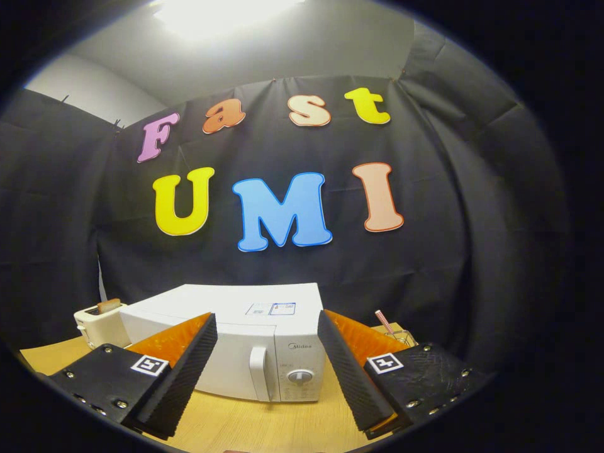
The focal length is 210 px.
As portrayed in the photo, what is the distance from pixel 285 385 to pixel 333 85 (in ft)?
4.151

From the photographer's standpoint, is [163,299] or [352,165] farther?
[352,165]

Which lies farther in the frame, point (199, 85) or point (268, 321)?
point (199, 85)

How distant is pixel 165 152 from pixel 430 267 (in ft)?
4.205

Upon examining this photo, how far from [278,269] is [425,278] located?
0.546m

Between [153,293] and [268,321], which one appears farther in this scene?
[153,293]

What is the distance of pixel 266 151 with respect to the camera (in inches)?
29.86

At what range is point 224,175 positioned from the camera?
2.485 feet

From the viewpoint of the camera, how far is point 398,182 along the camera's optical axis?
71.5cm

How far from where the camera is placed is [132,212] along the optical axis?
742 mm

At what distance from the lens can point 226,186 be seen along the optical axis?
0.750 meters

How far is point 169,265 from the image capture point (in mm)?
715

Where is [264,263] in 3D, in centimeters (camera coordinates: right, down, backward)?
(-13.0, 15.1, -70.5)

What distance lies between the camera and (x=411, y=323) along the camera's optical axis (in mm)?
621

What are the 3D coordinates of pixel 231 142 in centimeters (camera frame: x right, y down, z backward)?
(-28.4, -41.7, -77.7)

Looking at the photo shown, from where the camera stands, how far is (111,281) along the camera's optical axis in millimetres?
692

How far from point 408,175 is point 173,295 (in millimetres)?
901

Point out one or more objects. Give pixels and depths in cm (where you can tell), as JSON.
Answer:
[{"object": "white microwave", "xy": [238, 340], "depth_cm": 24.6}, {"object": "vertical handle", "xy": [259, 372], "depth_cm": 22.1}, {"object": "round dial", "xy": [299, 377], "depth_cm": 22.9}, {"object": "cream toaster", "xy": [96, 324]}, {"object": "wooden bench", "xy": [250, 425]}]
